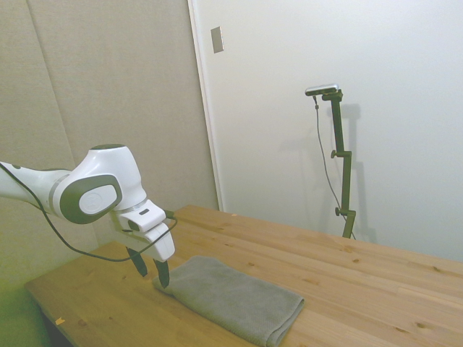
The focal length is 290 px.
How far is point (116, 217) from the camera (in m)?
0.602
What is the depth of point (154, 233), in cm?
58.5
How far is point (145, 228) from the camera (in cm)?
57.3
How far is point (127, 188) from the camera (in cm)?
58.4
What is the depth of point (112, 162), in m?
0.559
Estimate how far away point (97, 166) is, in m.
0.542
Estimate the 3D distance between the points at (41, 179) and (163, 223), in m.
0.252
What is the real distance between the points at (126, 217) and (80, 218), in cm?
9.6
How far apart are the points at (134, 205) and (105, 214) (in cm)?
6.9
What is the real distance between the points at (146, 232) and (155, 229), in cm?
1.8
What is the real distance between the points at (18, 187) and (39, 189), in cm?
3.4
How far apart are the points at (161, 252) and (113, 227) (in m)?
0.177
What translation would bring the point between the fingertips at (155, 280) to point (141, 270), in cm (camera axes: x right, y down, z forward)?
-3.8, -2.0, 1.4
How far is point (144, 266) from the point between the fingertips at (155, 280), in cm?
4.7
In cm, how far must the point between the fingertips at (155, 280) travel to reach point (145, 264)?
4.9
